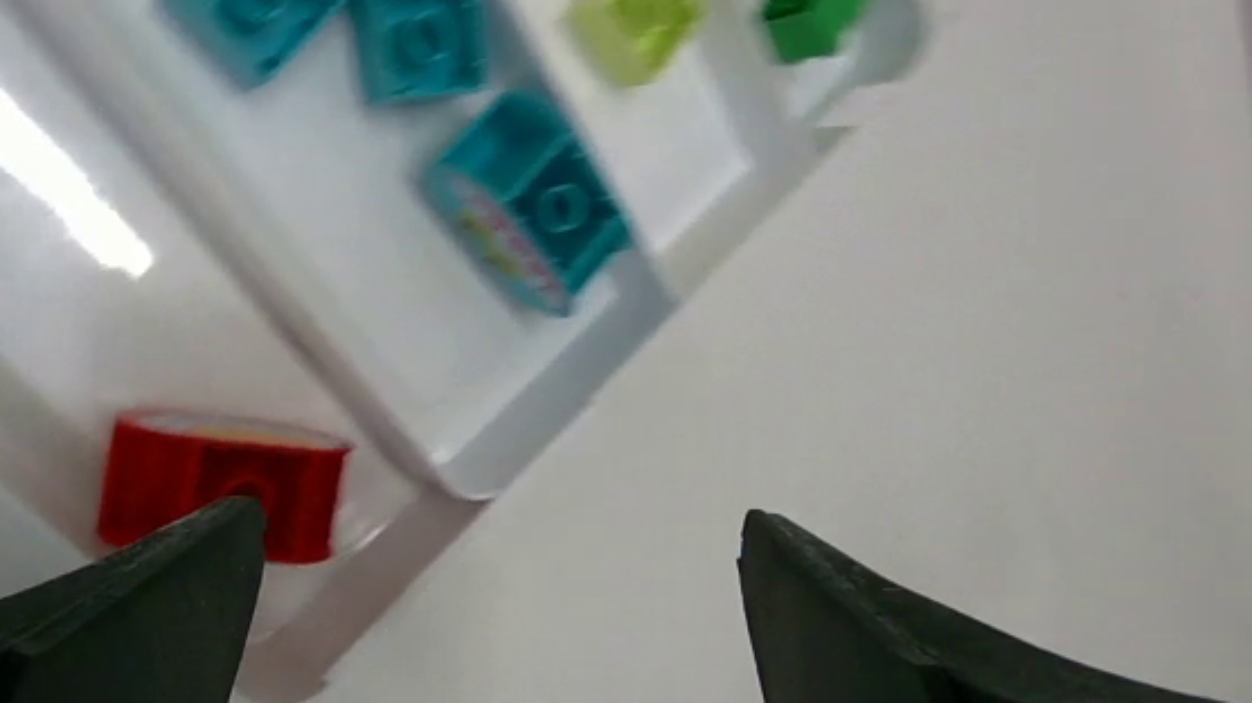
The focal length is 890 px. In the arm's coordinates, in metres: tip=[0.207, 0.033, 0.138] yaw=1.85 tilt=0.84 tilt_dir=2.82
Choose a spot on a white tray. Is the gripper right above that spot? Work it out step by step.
White tray: at (293, 174)
Where the gripper would land: (268, 395)
Offset right in the image ≈ 0.010 m
Offset up in the image ≈ 0.064 m
Image right, in the arm's axes = (cos(yaw), sin(yaw)) = (cos(1.85), sin(1.85)) = (-0.276, 0.961)
Image up, in the arm's axes = (-sin(yaw), cos(yaw)) = (-0.961, -0.276)
Move = offset right · image right + offset up · image up = 0.010 · (-0.276, 0.961) + 0.064 · (-0.961, -0.276) = (-0.064, -0.008) m
Target = tip + move = (0.207, 0.033) + (-0.064, -0.008) = (0.143, 0.025) m
Distance to move = √((-0.064)² + (-0.008)²) = 0.064 m
Lined up (within 0.02 m)? 0.064 ≥ 0.02, so no
